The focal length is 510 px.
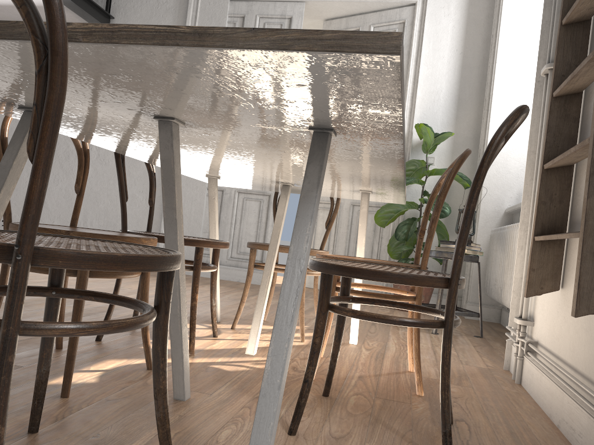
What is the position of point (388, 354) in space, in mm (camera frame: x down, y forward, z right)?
(609, 2458, 439)

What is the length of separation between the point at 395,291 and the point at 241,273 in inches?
119

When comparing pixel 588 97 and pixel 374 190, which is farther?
pixel 374 190

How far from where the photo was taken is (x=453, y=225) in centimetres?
466

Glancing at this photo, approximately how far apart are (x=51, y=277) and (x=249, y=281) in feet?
5.14

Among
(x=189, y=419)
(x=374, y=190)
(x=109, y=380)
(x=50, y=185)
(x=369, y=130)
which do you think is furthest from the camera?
(x=50, y=185)

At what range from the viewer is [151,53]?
75 centimetres

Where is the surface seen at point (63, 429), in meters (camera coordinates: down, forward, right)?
(0.47, 1.19, -0.54)

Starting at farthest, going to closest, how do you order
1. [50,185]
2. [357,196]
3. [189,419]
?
[50,185]
[357,196]
[189,419]

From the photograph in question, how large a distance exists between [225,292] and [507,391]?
2.48 metres

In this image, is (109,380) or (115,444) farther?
(109,380)

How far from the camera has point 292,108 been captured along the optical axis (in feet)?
3.21

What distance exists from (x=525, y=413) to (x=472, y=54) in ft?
12.4

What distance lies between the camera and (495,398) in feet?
6.20

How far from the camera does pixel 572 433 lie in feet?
4.92

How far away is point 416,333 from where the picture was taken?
6.12 ft

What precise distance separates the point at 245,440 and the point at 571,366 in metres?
1.07

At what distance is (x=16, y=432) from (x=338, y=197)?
2.02 metres

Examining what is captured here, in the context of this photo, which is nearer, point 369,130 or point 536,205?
point 369,130

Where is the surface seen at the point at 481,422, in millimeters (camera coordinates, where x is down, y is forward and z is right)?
(609, 1604, 576)

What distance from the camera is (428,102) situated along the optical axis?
475cm

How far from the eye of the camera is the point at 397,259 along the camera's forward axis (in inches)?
182

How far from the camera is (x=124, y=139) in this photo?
1637 millimetres
